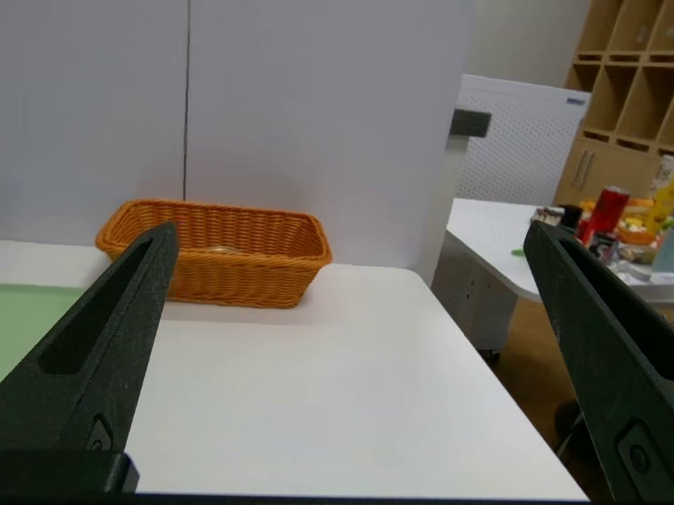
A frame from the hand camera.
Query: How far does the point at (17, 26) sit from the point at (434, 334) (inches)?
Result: About 27.0 inches apart.
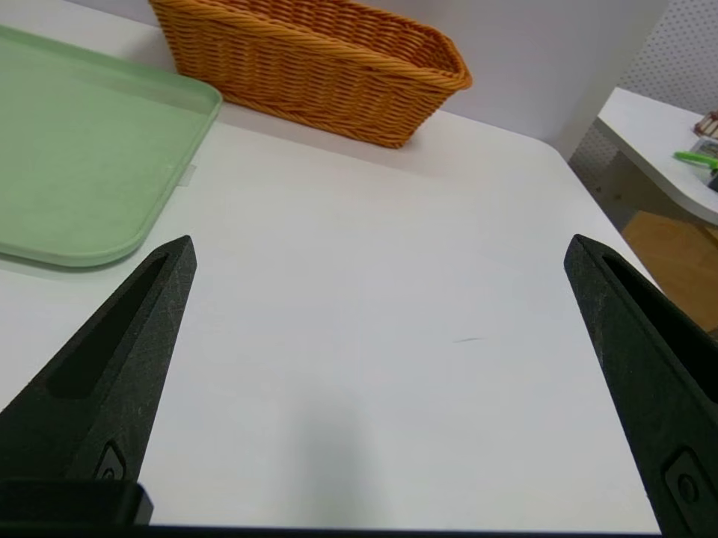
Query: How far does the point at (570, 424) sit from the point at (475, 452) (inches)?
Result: About 2.7 inches apart.
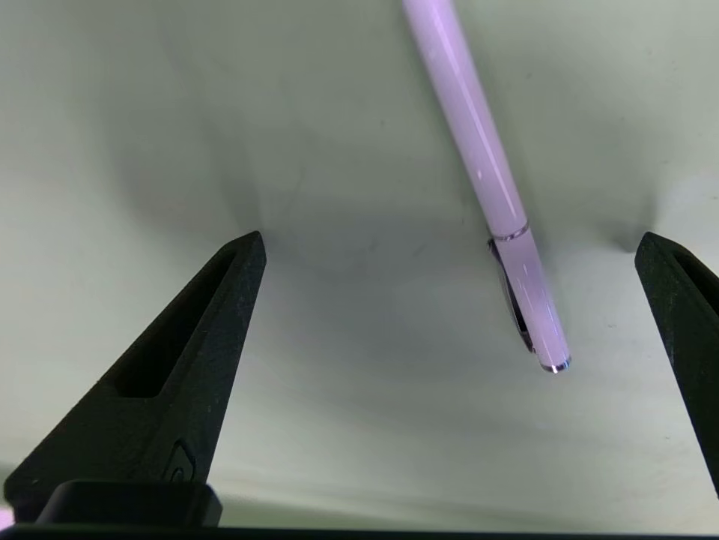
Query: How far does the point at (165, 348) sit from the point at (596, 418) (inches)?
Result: About 5.3 inches apart.
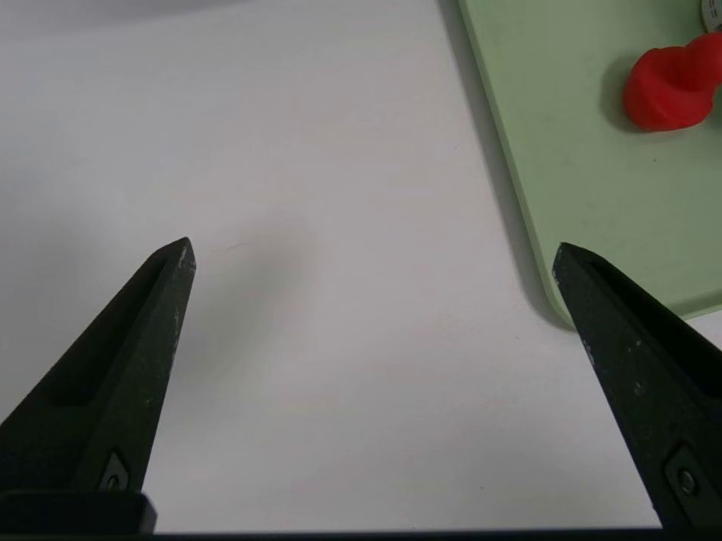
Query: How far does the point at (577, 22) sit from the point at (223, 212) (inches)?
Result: About 8.8 inches apart.
